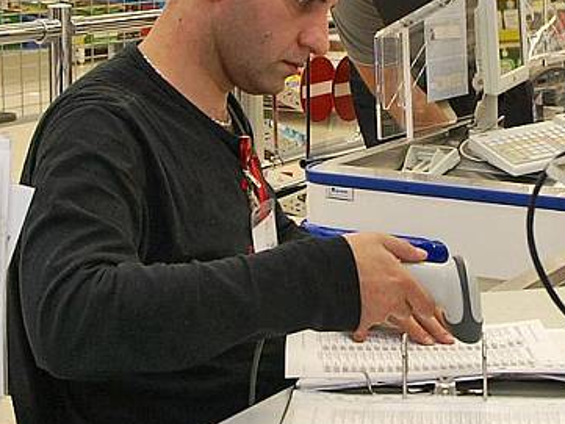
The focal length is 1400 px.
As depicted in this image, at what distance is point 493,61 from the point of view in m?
3.62

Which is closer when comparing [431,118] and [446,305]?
[446,305]

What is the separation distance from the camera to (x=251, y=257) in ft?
5.70

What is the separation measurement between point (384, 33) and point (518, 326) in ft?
5.34

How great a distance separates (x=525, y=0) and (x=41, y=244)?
229cm

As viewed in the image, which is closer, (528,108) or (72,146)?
(72,146)

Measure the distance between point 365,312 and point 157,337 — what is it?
26 centimetres

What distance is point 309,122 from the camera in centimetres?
444

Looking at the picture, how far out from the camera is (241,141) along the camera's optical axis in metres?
2.14

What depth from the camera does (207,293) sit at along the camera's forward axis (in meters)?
1.68

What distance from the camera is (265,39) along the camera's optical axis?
202 cm

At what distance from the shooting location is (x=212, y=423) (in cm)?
196

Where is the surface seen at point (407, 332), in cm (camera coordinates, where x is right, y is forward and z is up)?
(16, 181, -16)

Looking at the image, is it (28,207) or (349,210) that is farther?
(349,210)

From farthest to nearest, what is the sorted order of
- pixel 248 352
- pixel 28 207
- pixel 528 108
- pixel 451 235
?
pixel 528 108 > pixel 451 235 > pixel 248 352 > pixel 28 207

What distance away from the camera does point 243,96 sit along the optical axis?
4.72 meters

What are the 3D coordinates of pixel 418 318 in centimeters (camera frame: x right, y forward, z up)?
(18, 182, -14)

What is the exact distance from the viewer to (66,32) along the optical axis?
3.80 metres

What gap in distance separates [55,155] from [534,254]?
2.30 feet

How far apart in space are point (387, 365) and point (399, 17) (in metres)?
1.91

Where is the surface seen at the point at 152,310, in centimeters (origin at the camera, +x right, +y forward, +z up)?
(-15, 167, -11)

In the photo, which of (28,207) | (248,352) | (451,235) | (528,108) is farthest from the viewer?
(528,108)

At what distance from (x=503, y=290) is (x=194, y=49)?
0.71 m
